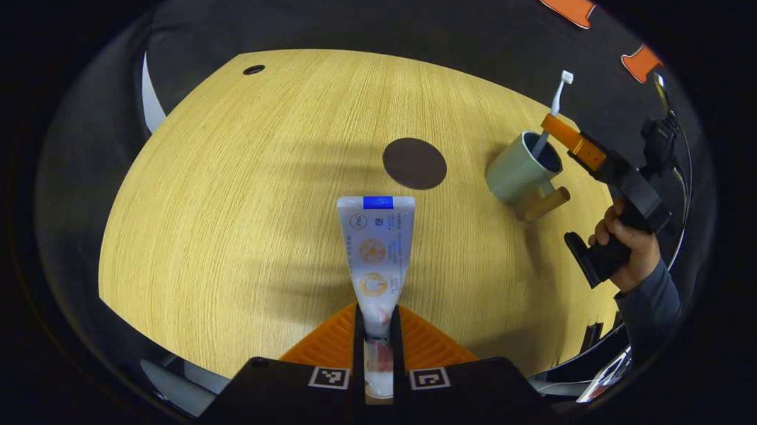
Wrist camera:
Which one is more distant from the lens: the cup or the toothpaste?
The cup
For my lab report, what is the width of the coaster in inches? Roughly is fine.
4in
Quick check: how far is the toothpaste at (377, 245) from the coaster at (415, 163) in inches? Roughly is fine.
9in
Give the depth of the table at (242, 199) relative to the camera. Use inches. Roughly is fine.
11in
